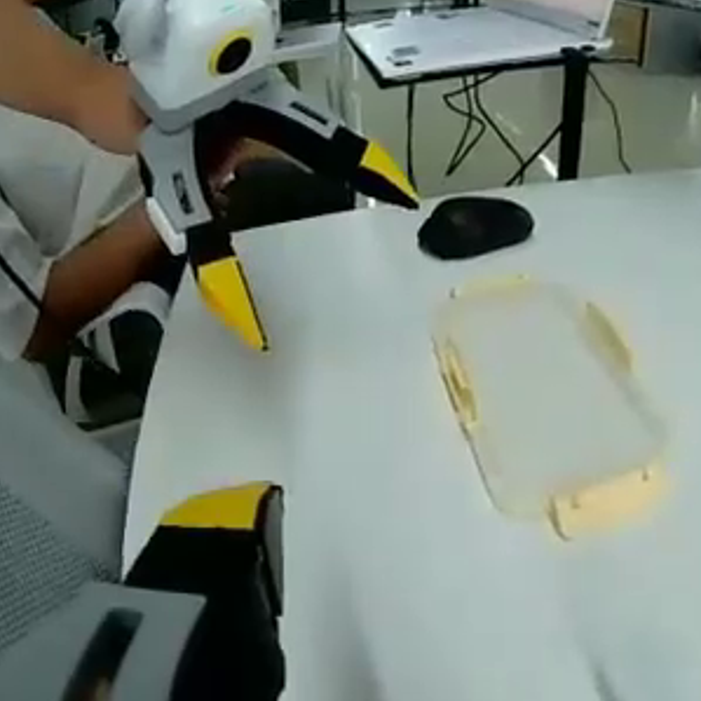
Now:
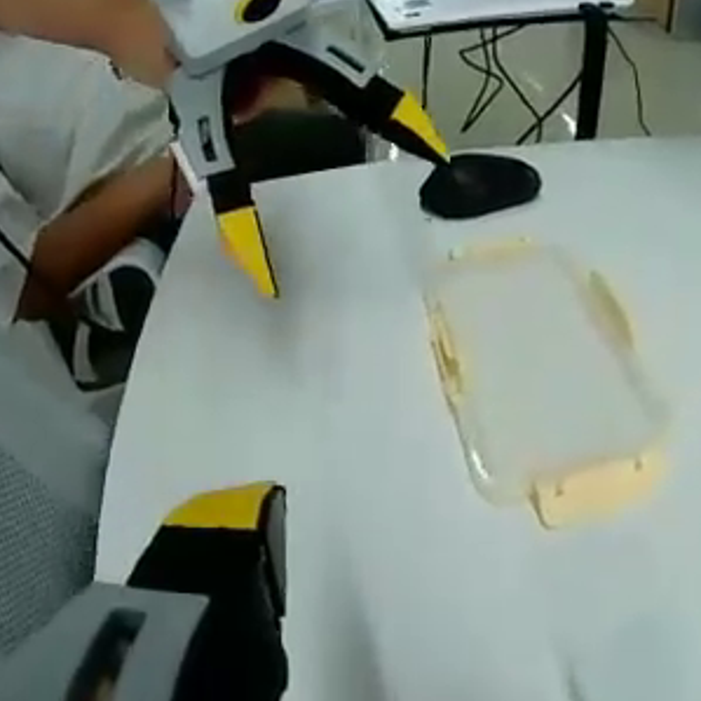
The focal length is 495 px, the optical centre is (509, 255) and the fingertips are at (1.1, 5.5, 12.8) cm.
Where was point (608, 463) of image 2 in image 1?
[618, 476]
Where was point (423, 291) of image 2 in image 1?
[429, 329]
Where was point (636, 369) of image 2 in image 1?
[635, 390]
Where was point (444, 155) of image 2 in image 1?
[421, 201]
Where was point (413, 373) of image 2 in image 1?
[423, 406]
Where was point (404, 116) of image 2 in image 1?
[375, 164]
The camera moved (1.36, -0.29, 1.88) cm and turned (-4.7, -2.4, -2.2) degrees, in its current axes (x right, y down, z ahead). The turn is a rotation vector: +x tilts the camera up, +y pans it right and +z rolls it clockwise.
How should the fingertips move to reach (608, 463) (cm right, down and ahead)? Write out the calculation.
Same point in image 1: (618, 476)
Lens distortion: too large to triangulate
Depth: about 22.5 cm
Right of the camera: about 4.9 cm
Down from the camera: about 10.2 cm
Offset = (right, down, depth) - fingertips = (4.9, 10.2, 22.5) - (1.1, 5.5, 12.8) = (3.8, 4.7, 9.7) cm
Between the fingers? no
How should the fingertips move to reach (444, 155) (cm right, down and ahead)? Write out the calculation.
Same point in image 1: (421, 201)
Lens distortion: small
With the camera's turn undone = (421, 201) rotated by (4.7, 2.4, 2.2) degrees = (444, 157)
Shift in y = 157 - 155 = 2 px, too small to triangulate
Depth: about 28.9 cm
Right of the camera: about -3.9 cm
Down from the camera: about -6.0 cm
Offset = (right, down, depth) - fingertips = (-3.9, -6.0, 28.9) - (1.1, 5.5, 12.8) = (-5.0, -11.5, 16.1) cm
Between the fingers? no
